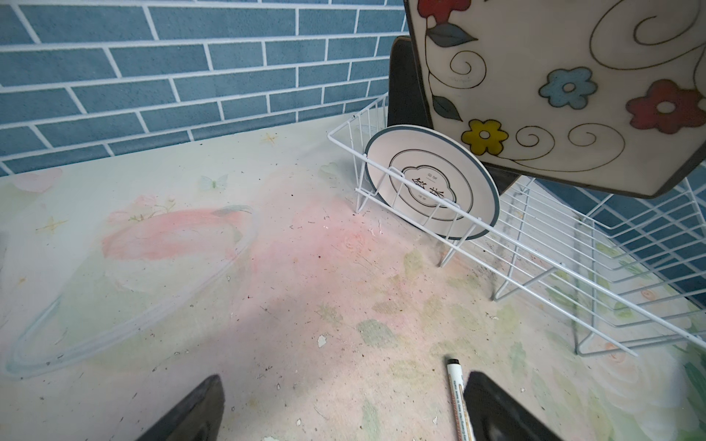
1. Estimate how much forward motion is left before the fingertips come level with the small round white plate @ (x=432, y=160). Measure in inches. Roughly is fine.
9 inches
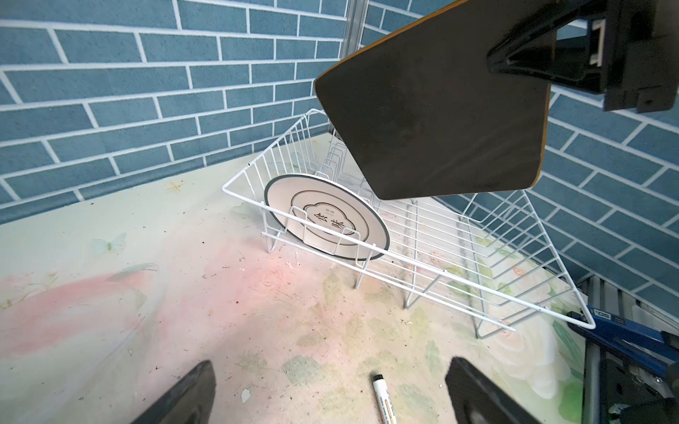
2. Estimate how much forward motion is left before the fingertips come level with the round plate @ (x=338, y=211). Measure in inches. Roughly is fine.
9 inches
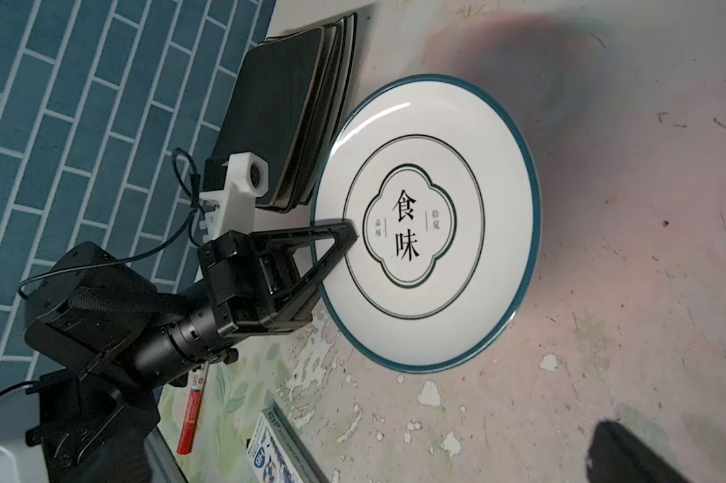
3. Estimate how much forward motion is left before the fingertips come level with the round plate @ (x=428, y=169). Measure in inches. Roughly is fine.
8 inches
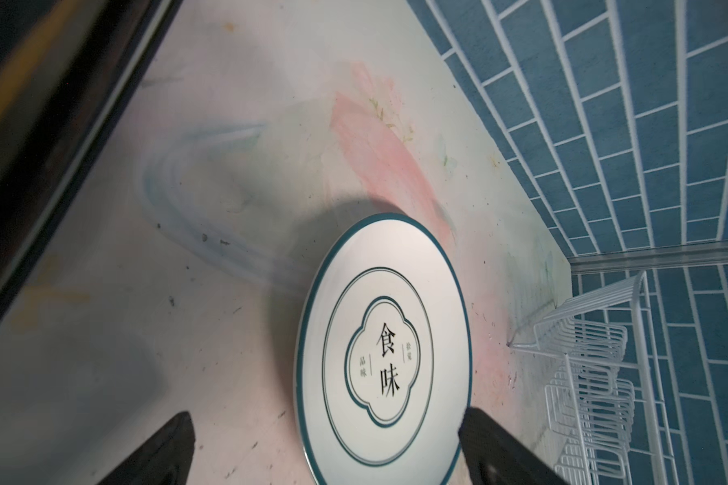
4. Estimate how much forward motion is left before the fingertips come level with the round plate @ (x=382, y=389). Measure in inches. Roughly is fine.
3 inches
